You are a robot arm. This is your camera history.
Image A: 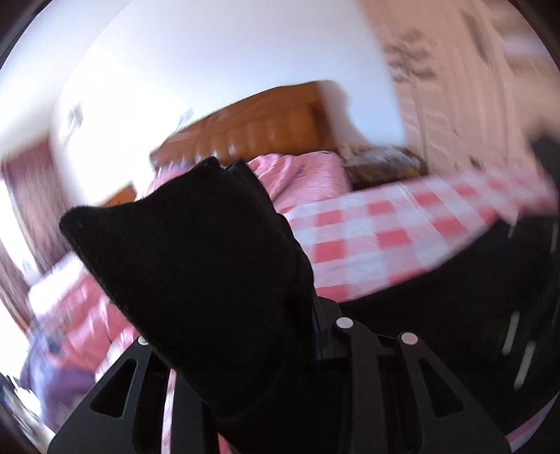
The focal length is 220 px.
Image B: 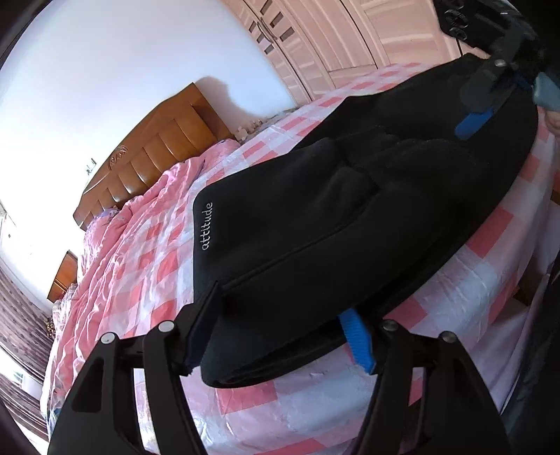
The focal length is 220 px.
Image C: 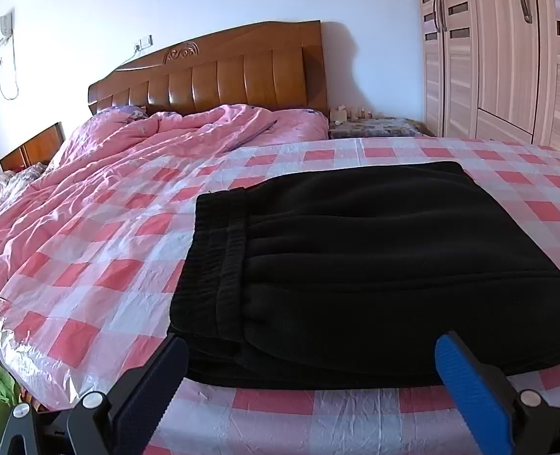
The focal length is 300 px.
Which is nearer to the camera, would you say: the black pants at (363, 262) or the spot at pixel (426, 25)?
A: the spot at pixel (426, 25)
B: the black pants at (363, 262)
B: the black pants at (363, 262)

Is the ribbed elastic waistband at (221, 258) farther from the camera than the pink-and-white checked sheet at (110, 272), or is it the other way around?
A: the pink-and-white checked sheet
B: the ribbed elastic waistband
A: the pink-and-white checked sheet

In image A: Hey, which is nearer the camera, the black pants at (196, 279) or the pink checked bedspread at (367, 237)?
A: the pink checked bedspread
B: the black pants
B: the black pants

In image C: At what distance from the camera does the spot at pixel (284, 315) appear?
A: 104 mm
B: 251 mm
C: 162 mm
C: 162 mm

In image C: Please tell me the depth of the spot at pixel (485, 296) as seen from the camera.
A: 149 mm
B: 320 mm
A: 149 mm

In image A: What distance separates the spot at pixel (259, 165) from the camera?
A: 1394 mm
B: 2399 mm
A: 1394 mm

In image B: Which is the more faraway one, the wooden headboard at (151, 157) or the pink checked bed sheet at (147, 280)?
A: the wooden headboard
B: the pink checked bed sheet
A: the wooden headboard

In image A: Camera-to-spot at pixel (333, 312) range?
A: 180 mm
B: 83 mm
B: 83 mm

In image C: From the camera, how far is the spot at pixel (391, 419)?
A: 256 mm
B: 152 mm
B: 152 mm

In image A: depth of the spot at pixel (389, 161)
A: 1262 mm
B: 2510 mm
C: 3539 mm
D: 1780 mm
A: 1262 mm

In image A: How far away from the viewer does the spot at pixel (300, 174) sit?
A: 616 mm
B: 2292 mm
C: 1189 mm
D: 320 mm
C: 1189 mm

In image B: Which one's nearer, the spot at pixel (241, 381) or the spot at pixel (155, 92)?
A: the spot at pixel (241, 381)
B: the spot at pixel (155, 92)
A: the spot at pixel (241, 381)

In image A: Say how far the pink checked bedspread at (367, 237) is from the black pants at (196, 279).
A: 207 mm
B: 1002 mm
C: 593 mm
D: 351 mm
D: 351 mm

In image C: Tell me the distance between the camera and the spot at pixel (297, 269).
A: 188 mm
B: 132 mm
A: 188 mm

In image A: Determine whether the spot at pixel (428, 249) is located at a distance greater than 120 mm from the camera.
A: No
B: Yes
B: Yes

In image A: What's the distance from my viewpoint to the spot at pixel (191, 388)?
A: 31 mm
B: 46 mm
B: 46 mm

